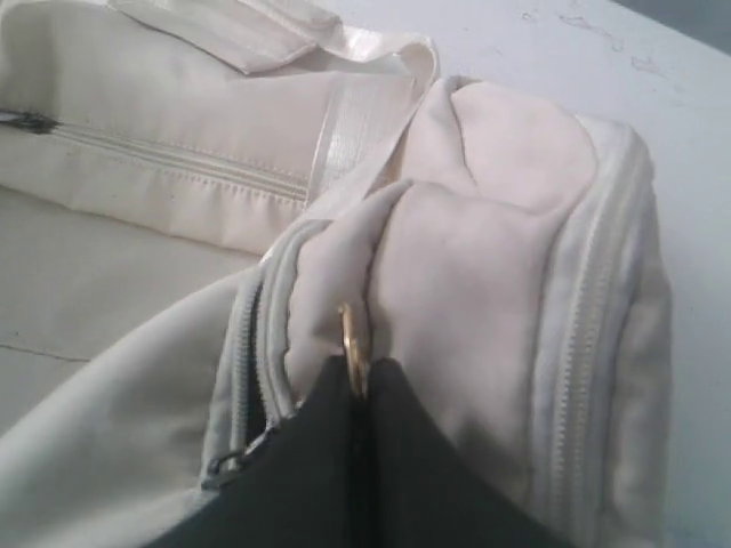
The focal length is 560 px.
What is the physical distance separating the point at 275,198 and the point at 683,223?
21.4cm

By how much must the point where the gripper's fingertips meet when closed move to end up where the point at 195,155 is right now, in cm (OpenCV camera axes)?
(-7.7, -7.6, 14.1)

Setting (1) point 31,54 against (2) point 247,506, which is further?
(1) point 31,54

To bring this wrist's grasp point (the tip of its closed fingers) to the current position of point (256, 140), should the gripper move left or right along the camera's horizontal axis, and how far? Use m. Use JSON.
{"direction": "left", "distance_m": 0.050}

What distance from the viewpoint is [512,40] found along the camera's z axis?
0.350m

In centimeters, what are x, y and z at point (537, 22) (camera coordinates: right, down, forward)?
(10.9, -14.3, 35.7)

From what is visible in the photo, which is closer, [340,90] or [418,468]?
[418,468]

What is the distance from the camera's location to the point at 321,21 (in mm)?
299

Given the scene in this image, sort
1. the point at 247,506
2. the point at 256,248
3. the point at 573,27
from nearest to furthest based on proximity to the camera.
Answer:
the point at 247,506
the point at 256,248
the point at 573,27

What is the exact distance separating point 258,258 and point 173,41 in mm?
128

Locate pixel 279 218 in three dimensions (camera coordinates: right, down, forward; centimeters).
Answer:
(-3.8, -1.4, 25.0)

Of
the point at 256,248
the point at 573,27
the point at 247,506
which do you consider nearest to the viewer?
the point at 247,506

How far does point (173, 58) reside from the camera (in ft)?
0.938

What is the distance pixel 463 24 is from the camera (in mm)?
355

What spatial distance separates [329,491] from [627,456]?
0.071 m

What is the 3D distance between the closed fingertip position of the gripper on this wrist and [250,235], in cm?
14.5

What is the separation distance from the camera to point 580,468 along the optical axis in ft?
0.360

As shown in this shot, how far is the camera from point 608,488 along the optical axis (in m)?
0.112

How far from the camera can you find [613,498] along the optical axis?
0.366 feet

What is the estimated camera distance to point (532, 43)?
0.350 meters

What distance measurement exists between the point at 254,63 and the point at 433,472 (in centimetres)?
25.5

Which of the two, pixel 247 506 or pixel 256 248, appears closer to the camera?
pixel 247 506

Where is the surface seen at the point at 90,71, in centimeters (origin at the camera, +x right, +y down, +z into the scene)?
(-13.3, -8.7, 27.7)

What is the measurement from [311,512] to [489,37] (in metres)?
0.340

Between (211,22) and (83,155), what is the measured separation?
0.313ft

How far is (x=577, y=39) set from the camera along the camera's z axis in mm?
352

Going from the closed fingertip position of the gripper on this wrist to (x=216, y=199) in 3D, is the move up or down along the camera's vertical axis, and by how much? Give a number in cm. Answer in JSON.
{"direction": "up", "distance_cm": 5.5}
